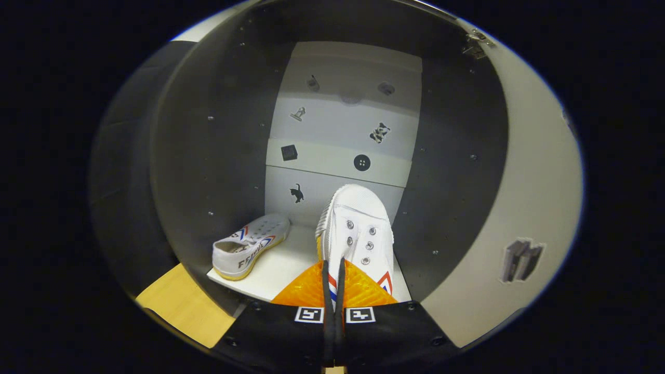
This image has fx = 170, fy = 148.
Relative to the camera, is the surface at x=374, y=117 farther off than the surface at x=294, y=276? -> yes
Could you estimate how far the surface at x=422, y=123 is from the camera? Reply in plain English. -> The camera sees the surface at x=422, y=123 at a depth of 31.9 centimeters.
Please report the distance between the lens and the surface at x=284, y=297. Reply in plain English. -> In camera coordinates, the surface at x=284, y=297 has a depth of 7.9 centimeters.
